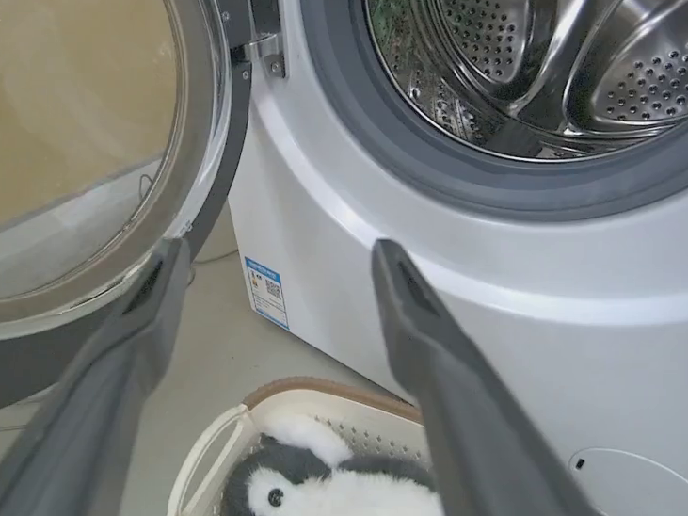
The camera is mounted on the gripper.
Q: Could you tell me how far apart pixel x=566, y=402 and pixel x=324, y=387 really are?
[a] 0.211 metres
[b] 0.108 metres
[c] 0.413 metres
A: a
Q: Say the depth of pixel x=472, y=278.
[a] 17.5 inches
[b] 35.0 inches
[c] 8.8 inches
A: a
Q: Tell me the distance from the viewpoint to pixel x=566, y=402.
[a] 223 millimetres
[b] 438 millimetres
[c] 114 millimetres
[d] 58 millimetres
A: b
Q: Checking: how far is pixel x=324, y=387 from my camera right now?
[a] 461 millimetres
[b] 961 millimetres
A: a
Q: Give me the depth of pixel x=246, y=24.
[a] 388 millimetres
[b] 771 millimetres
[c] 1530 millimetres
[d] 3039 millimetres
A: a
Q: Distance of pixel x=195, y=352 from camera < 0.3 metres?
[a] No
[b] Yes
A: a
